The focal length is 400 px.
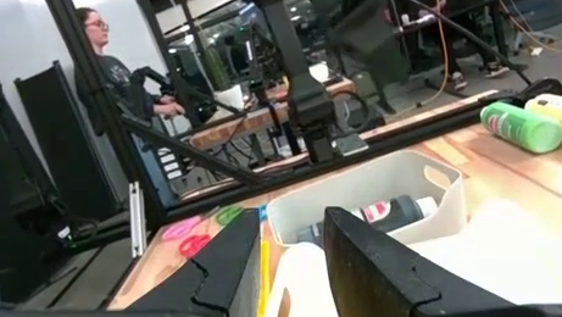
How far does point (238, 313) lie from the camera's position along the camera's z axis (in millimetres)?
68

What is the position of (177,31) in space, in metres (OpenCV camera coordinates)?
(-0.739, -0.904, 2.802)

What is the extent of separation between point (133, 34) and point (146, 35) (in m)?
0.089

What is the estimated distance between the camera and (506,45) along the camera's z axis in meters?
3.844

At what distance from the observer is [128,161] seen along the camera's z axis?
2.473 feet

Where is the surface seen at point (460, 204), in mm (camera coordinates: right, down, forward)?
(166, 43, 377)

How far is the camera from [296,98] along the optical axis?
71.1 centimetres

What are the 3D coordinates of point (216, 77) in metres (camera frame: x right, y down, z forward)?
(-0.394, -0.490, 2.404)

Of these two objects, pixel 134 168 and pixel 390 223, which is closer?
pixel 390 223

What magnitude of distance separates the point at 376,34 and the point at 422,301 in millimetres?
356

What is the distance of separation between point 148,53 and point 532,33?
354.3cm

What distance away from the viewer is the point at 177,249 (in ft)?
2.150

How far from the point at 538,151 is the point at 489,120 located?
117 millimetres

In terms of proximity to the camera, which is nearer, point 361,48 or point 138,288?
point 361,48

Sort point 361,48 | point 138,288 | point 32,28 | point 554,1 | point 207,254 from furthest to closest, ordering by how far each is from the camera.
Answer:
1. point 554,1
2. point 32,28
3. point 138,288
4. point 361,48
5. point 207,254

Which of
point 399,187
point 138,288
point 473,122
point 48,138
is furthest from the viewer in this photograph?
point 48,138

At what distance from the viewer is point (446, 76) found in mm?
3770

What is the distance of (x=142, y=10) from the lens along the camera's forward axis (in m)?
2.690

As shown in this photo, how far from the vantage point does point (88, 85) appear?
721 mm

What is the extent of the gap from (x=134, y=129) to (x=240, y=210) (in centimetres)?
25.5

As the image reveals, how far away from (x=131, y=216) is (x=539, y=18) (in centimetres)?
446.0

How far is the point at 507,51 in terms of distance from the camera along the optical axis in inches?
152.03
